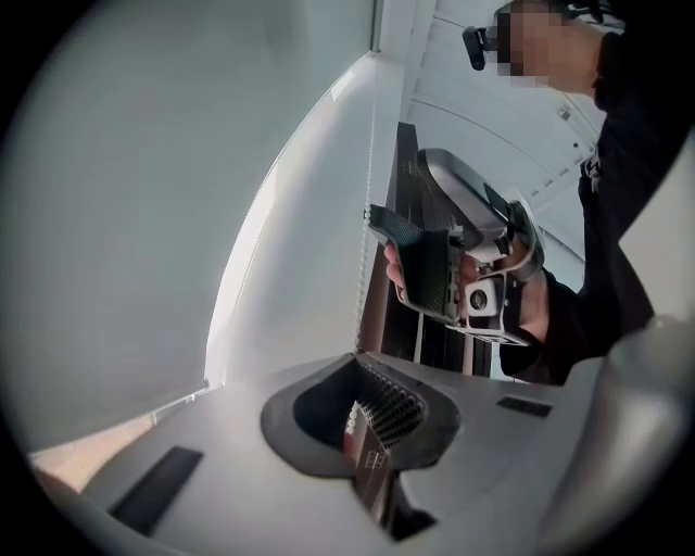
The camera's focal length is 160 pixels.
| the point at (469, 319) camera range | 4.9 in |
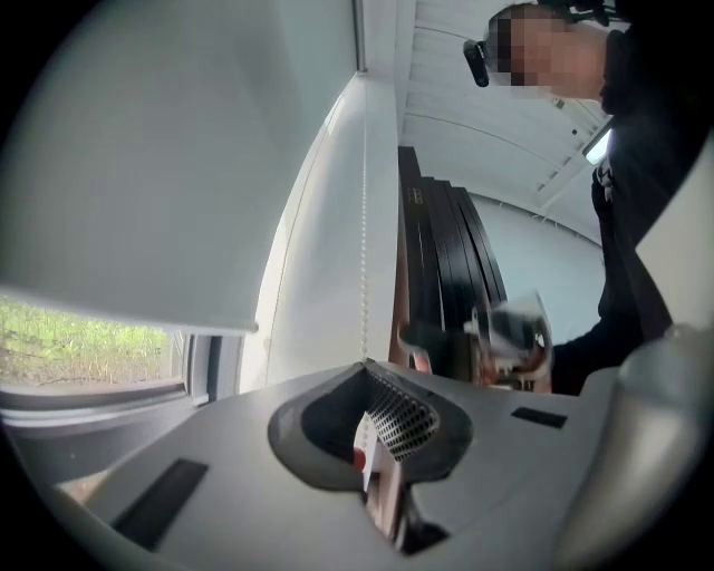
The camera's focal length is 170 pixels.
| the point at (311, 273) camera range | 10.9 in |
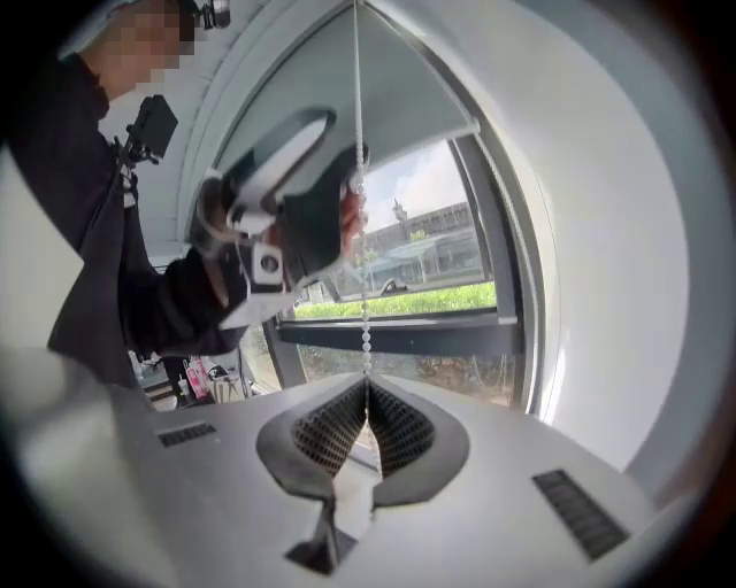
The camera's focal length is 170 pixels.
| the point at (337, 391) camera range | 3.3 in |
